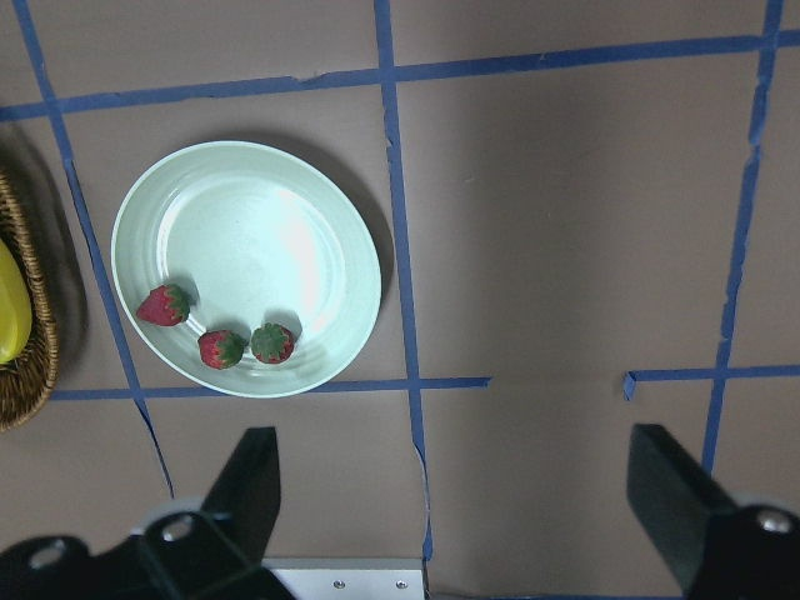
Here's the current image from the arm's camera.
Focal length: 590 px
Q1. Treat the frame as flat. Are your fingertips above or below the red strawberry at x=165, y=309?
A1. Below

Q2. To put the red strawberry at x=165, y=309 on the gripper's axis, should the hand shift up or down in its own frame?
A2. Down

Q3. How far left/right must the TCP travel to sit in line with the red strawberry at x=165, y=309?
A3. Left 7.7 in

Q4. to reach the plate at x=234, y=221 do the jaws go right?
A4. No

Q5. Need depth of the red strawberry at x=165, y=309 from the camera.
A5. 16.8 in

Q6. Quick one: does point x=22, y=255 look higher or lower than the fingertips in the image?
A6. Higher

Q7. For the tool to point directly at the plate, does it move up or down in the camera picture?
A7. Up

